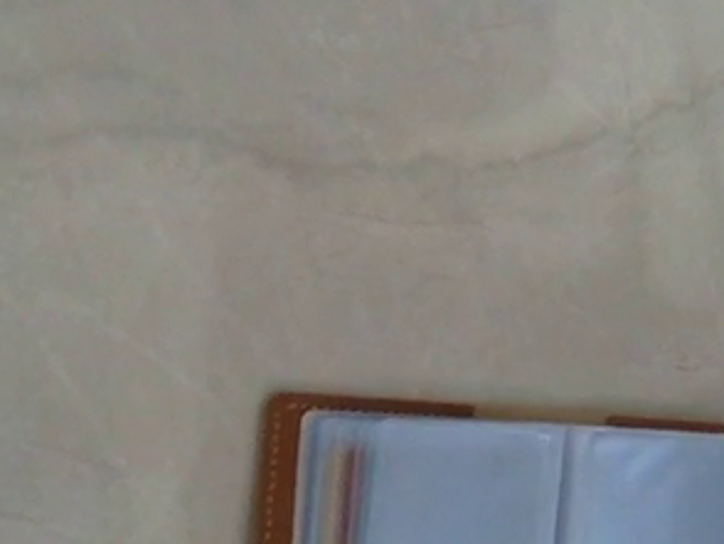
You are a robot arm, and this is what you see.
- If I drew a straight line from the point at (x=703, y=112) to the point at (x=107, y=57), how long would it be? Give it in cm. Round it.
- Close to 18 centimetres.
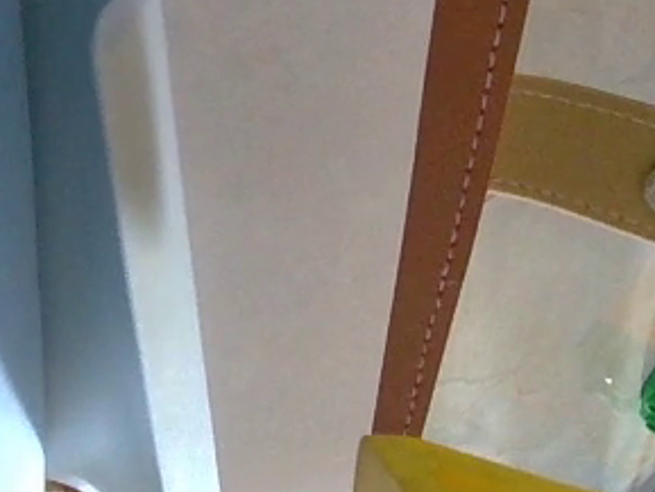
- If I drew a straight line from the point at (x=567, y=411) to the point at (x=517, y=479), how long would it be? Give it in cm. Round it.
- Close to 30 centimetres.
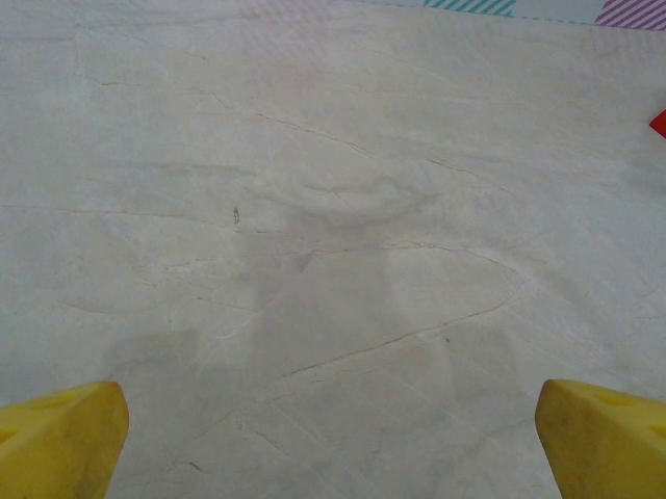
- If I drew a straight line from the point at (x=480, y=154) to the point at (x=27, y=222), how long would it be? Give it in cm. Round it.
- Close to 24 centimetres.
